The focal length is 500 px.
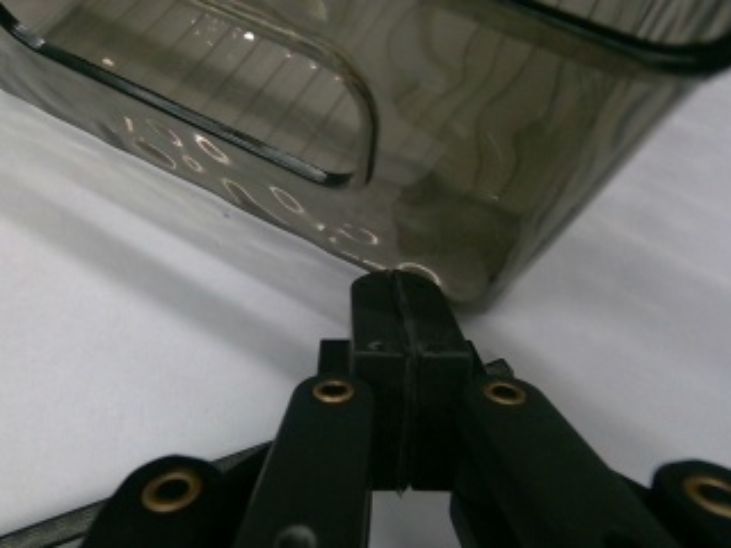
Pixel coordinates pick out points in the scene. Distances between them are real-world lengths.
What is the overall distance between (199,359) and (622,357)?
0.094 meters

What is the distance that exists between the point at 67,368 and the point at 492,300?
0.096m

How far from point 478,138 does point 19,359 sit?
0.351 ft

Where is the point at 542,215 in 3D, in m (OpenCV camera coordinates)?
(0.027, -0.009, 0.078)

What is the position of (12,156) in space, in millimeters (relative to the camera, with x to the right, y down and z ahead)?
(-95, -32, 128)

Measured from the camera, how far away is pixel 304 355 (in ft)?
0.360

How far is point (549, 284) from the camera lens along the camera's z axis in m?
0.121

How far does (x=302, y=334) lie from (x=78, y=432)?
0.168 feet

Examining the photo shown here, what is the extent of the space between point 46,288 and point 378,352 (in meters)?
0.087

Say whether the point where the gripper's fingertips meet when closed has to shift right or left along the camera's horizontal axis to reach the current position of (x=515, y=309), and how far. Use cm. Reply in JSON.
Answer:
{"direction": "right", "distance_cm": 3.2}

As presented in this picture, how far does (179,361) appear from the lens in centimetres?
10.8

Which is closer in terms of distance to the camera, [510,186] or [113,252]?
[510,186]

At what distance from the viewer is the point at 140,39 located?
14.7cm

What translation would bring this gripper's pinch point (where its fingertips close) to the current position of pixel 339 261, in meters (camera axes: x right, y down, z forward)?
(-0.009, -0.010, 0.007)

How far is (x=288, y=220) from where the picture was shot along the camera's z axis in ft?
0.377

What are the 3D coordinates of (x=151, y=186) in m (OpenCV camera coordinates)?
(-0.055, -0.023, 0.126)

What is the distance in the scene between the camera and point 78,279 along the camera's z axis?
115mm

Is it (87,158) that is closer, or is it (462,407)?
(462,407)

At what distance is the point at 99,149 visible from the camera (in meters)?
0.129

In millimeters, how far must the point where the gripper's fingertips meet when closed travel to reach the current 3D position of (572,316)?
45

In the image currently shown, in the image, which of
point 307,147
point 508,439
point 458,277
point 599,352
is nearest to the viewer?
point 508,439

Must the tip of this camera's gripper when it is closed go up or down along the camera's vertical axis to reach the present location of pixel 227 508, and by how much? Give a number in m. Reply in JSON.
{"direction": "down", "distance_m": 0.021}

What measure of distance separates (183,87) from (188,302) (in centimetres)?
6.8

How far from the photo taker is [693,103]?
144mm

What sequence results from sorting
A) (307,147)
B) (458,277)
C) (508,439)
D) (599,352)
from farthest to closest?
(307,147) → (599,352) → (458,277) → (508,439)

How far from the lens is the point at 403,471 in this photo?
0.077m
